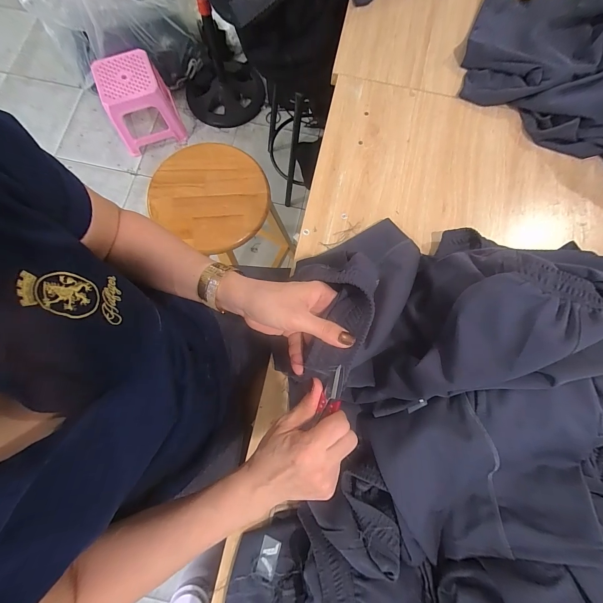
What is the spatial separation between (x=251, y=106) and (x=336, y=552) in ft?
5.481

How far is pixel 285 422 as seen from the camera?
11.65 inches

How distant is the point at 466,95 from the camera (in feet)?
1.937

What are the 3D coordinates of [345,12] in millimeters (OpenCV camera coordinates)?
(93, -613, 639)

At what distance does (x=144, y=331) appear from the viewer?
25.1 centimetres

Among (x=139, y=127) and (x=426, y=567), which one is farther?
(x=139, y=127)

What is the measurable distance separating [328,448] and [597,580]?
0.294 m

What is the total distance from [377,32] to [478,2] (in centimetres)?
22.7

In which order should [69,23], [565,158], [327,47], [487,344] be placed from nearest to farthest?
[487,344] → [565,158] → [327,47] → [69,23]

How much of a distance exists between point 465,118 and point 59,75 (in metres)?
1.792

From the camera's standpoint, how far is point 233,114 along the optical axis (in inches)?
56.34

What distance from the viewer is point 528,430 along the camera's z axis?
33.1 cm

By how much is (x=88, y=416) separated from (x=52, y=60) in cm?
195.4

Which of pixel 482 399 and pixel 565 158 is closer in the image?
pixel 482 399

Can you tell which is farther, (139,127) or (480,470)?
(139,127)

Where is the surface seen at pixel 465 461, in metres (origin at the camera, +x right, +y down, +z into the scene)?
(0.192, 0.187, 0.353)

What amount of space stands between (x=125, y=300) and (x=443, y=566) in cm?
45.1

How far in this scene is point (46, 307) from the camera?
191mm

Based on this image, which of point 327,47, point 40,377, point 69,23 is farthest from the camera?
point 69,23

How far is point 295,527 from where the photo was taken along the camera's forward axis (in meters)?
0.407

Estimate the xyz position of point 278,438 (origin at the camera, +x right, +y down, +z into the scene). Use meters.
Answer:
(-0.022, 0.131, 0.288)

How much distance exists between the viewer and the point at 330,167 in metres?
0.548

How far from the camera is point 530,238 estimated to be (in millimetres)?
536
